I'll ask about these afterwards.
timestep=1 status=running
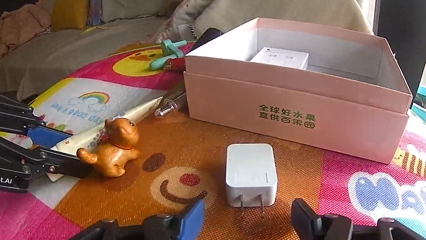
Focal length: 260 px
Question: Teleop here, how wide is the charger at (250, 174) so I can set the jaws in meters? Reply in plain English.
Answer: roughly 0.03 m

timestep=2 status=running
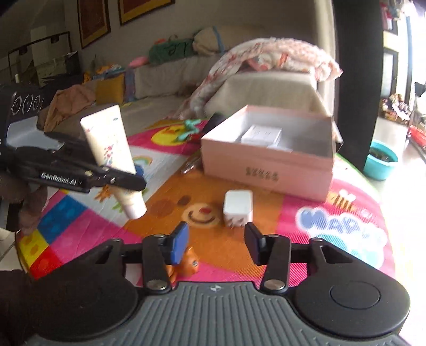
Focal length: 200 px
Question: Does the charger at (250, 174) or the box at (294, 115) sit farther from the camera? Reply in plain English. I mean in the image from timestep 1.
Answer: My answer is the box.

